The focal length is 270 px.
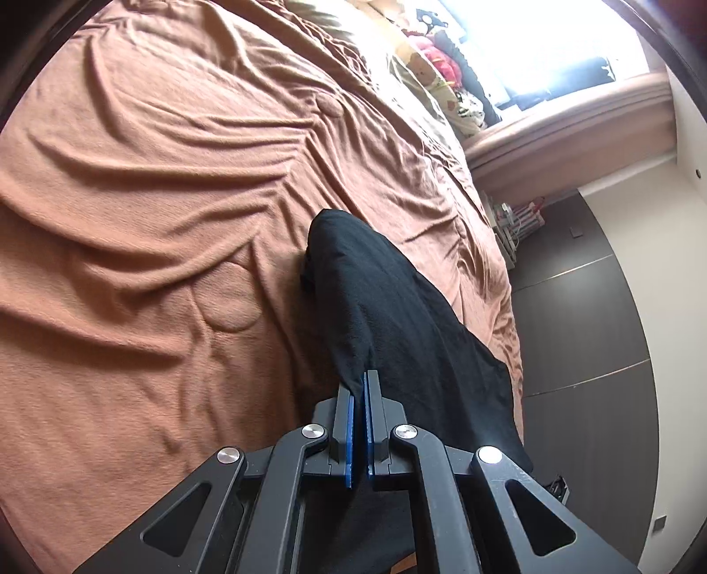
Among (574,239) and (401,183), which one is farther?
(574,239)

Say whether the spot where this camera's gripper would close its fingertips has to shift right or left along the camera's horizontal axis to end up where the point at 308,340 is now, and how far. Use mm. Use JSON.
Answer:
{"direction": "left", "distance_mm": 33}

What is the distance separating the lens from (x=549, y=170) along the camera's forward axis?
1241mm

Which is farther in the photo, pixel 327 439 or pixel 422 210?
pixel 422 210

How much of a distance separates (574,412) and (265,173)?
1612mm

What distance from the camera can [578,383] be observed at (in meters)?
1.042

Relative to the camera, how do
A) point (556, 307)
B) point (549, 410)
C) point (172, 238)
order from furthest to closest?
point (556, 307) > point (549, 410) > point (172, 238)

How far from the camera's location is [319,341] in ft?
0.659

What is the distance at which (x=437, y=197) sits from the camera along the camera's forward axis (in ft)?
1.624

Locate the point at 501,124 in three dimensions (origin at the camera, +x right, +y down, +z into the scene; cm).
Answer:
(83.9, -103.1, 113.3)

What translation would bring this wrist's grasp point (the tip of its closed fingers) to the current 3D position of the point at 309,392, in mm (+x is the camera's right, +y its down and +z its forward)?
(-30, 25, 50)

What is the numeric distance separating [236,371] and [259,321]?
0.038 m

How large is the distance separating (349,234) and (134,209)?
5.79 inches

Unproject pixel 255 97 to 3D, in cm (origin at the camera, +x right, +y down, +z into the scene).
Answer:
(-11.9, -25.2, 24.3)

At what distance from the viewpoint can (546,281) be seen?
1395mm

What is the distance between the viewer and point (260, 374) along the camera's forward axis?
0.164 m

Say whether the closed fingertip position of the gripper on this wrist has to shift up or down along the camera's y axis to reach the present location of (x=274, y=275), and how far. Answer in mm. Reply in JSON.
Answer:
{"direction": "up", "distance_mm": 56}

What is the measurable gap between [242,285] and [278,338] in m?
0.044

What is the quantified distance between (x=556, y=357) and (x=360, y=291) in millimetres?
1575

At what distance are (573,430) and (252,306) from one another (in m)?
1.578

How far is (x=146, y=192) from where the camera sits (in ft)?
0.429

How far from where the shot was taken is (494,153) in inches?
48.70

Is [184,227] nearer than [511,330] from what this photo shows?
Yes

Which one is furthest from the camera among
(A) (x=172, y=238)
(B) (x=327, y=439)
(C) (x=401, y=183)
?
(C) (x=401, y=183)

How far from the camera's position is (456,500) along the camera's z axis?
48 mm

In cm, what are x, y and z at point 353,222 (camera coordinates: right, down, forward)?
(-0.1, -6.0, 19.2)

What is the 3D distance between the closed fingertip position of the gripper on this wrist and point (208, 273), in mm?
111
